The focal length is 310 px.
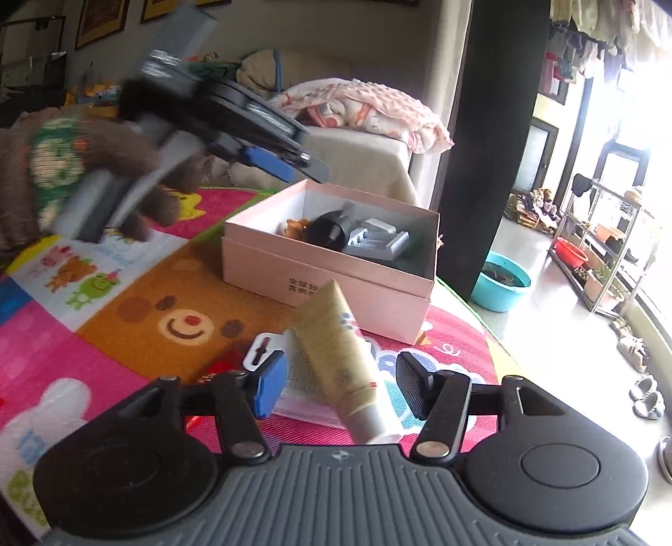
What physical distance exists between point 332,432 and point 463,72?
0.983 m

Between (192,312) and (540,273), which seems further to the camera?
(540,273)

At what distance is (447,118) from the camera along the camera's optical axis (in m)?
0.742

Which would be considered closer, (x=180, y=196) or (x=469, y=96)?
(x=180, y=196)

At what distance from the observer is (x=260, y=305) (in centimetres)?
29.1

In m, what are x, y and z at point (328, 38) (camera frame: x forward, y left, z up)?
(1.015, 0.048, 1.028)

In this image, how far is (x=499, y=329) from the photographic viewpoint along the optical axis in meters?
1.258

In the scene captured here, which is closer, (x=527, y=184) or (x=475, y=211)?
(x=475, y=211)

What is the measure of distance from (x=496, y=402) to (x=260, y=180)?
567 mm

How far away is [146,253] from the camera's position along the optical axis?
0.330m

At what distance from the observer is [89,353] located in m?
0.194

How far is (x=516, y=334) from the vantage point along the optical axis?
1.251 m

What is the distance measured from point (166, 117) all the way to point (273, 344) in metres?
0.169

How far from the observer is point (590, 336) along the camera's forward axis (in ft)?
4.345

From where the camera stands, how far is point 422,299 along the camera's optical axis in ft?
0.821

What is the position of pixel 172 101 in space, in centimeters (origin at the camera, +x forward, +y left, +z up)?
(13.9, 9.6, 10.4)

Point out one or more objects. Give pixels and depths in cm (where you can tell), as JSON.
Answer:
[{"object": "play mat", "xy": [125, 302], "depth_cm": 25.5}, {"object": "ungripped beige plastic tube", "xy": [336, 344]}]

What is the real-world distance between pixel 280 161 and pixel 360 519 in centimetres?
22.9
